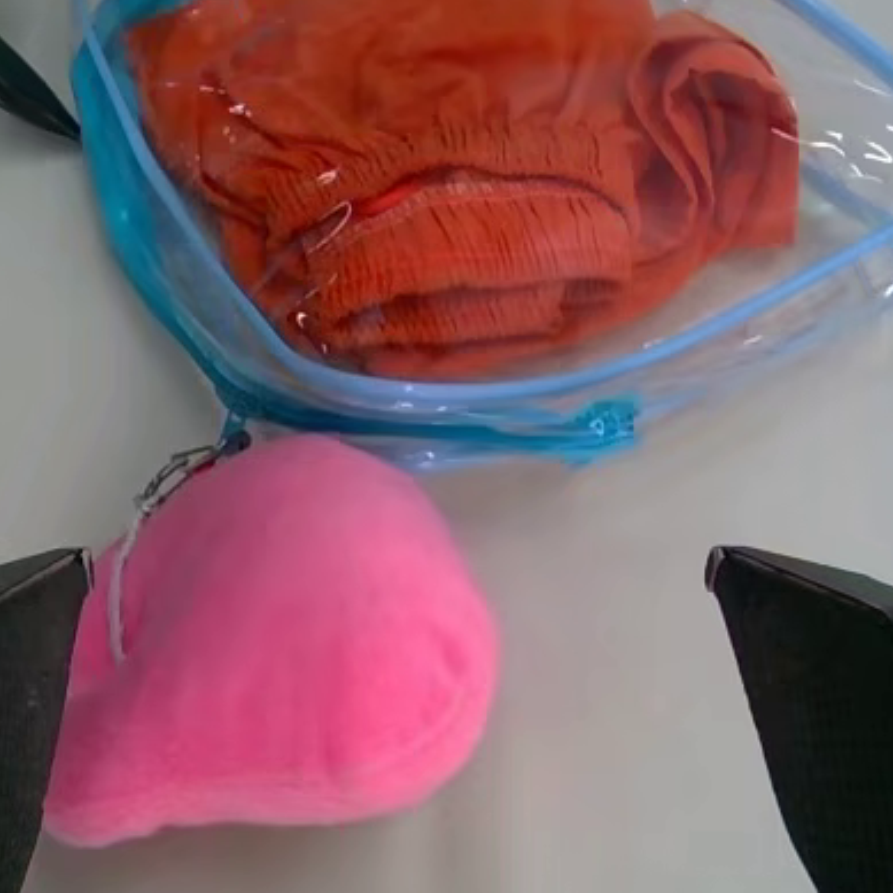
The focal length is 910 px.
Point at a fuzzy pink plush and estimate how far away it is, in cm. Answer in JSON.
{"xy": [306, 678], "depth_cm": 14.7}
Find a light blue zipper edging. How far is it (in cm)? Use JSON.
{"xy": [356, 391], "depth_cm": 19.7}
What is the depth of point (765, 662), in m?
0.091
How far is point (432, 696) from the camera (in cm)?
14.4
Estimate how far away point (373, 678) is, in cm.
14.4
